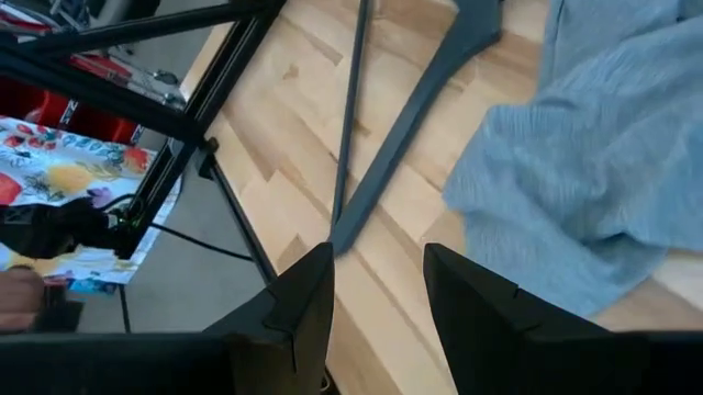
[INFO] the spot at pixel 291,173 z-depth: 42 centimetres
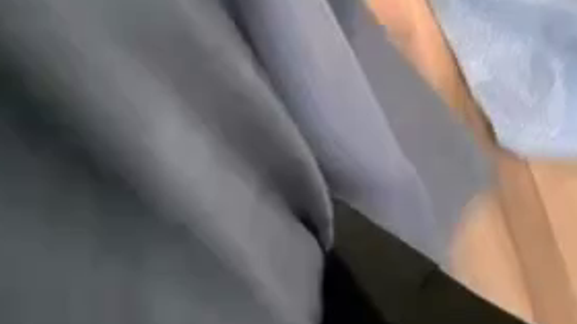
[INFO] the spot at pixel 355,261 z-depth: 8 centimetres
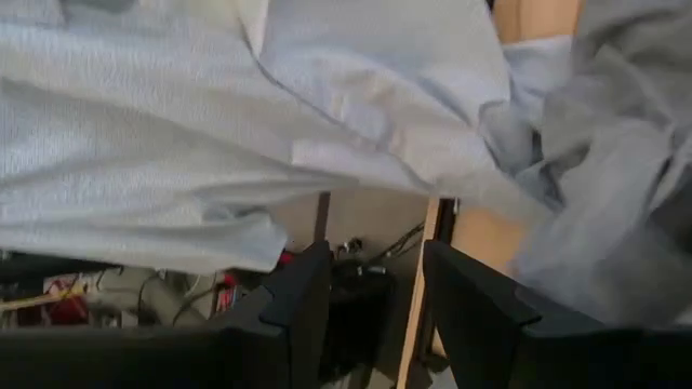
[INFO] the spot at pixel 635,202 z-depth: 35 centimetres
